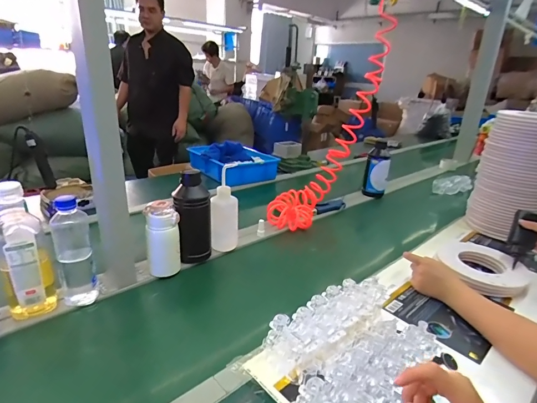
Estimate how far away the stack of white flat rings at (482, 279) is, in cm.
82.7
